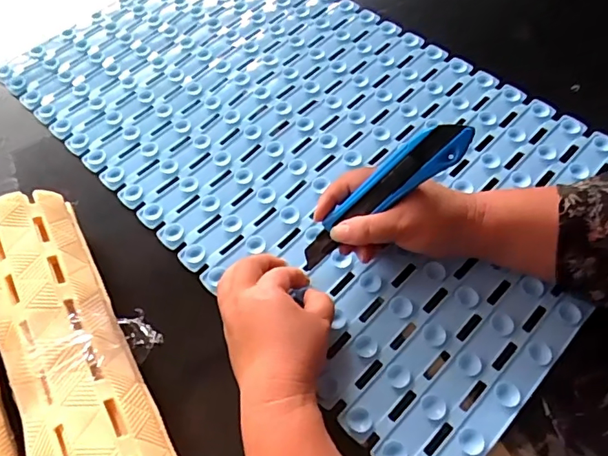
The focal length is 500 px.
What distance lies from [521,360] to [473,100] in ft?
1.078

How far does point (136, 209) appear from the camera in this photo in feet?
1.798

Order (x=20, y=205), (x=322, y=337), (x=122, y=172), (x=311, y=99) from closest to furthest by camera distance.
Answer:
(x=322, y=337) < (x=20, y=205) < (x=122, y=172) < (x=311, y=99)

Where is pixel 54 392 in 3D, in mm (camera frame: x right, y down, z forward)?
(-181, 119, 358)

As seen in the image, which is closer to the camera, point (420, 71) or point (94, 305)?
point (94, 305)

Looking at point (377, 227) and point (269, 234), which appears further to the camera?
point (269, 234)

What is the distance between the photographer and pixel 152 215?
53.8 centimetres

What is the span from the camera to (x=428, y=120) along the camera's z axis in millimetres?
592

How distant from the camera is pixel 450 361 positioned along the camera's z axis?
435 millimetres

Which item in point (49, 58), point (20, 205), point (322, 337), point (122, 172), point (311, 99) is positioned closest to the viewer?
point (322, 337)

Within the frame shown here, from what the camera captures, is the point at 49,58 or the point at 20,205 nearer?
the point at 20,205

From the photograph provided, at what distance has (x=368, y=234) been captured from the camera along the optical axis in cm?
42.1

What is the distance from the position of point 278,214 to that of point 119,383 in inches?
9.20

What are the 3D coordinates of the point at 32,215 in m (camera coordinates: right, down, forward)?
(-0.246, -0.012, 0.445)

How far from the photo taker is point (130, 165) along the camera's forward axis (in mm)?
583

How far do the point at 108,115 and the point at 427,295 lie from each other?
1.491 ft

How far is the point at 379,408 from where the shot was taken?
419 mm

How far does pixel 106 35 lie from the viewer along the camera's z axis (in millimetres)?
752

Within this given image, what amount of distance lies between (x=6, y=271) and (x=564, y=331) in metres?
0.481

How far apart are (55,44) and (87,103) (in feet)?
0.552

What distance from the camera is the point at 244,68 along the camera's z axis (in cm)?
69.8

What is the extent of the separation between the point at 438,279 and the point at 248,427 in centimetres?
22.3

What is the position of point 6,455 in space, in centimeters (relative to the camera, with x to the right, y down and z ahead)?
(-22.4, 17.1, 37.3)
